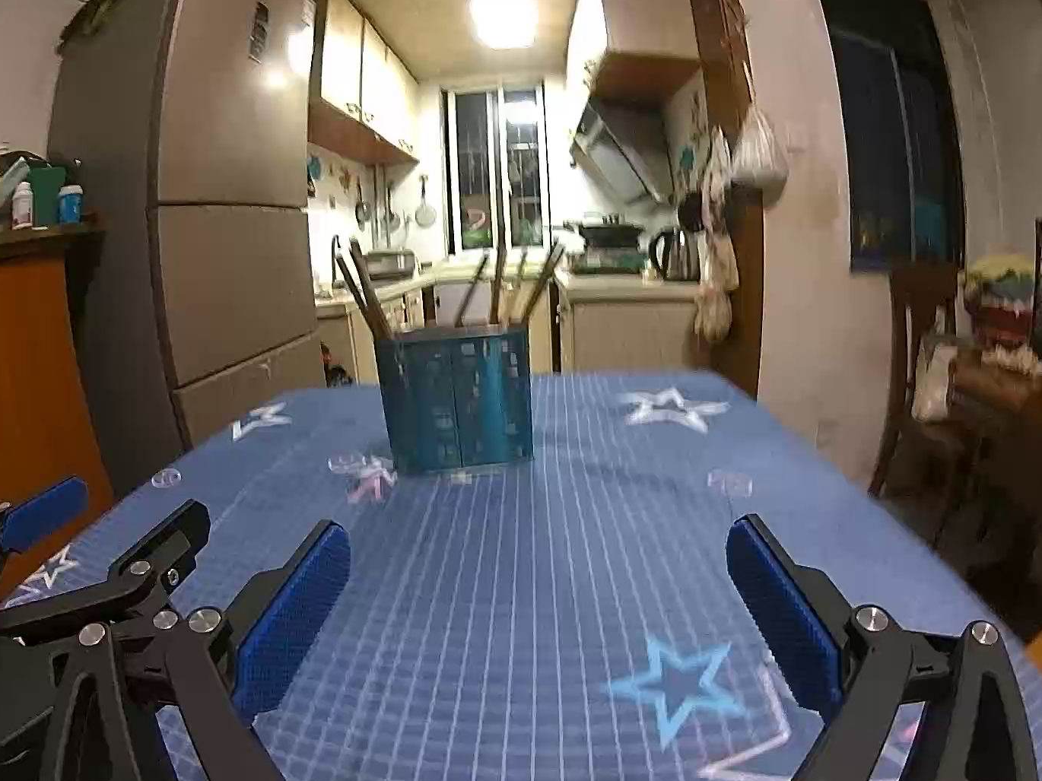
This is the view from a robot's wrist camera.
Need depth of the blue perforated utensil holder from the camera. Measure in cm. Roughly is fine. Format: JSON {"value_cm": 43}
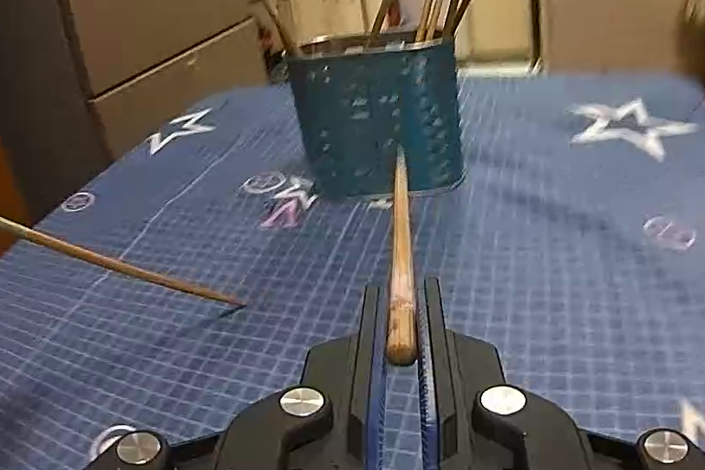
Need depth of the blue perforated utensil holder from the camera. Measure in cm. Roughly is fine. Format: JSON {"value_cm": 46}
